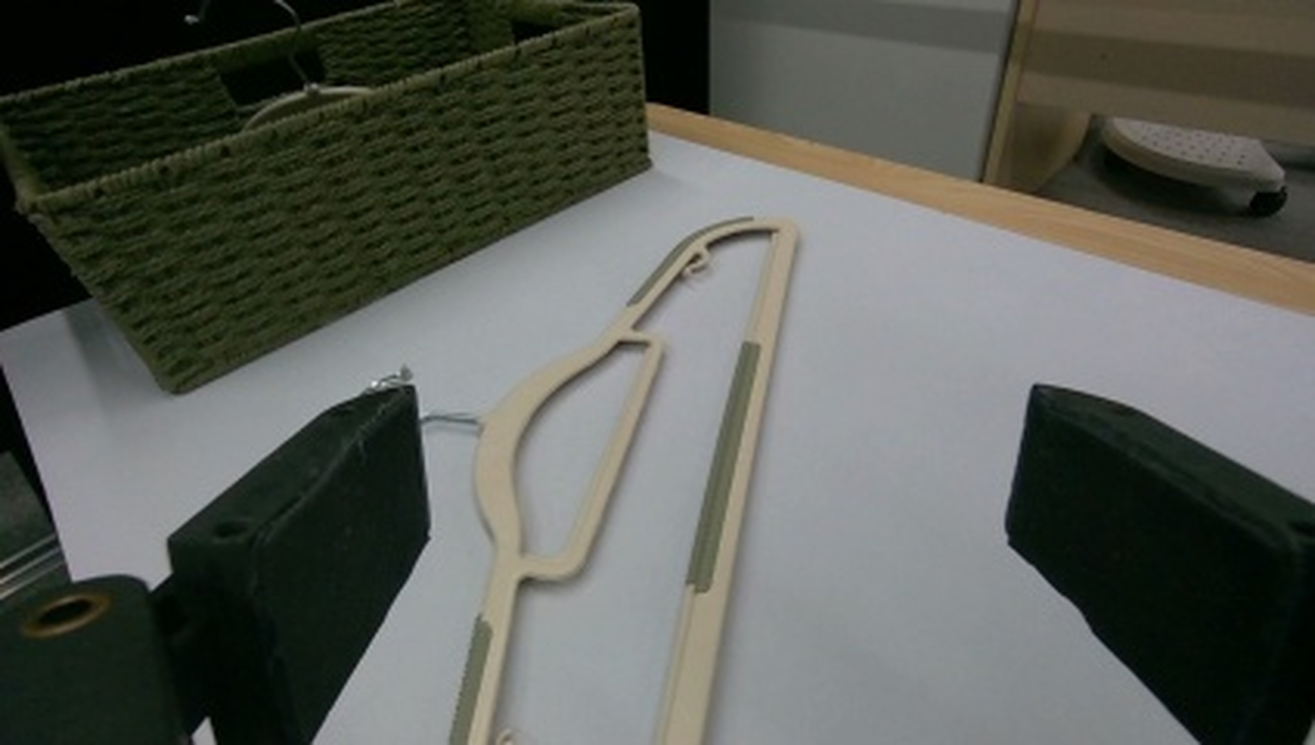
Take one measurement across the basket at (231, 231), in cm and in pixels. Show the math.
Physical size ~ 36.4 cm
Edges: (60, 252), (642, 109)
Apparent size = sqrt((642 - 60)**2 + (252 - 109)**2) = 599 px
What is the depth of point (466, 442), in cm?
32.6
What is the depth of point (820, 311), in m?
0.377
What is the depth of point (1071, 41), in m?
1.231
